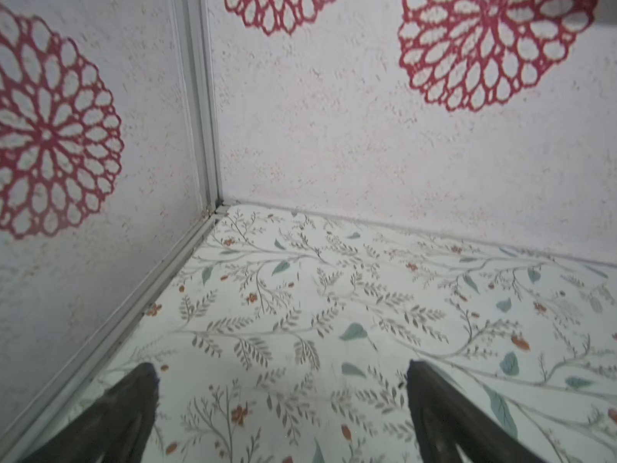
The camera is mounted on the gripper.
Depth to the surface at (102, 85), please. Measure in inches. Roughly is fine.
10 inches from the camera.
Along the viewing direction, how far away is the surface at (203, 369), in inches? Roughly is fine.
The surface at (203, 369) sits about 9 inches away.
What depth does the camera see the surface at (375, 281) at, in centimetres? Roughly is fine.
I'd say 33 centimetres.
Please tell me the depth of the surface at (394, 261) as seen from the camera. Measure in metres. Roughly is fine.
Its depth is about 0.37 metres.
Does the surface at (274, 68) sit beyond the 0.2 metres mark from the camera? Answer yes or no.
yes
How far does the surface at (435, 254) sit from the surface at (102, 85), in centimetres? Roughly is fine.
Roughly 45 centimetres in a straight line.
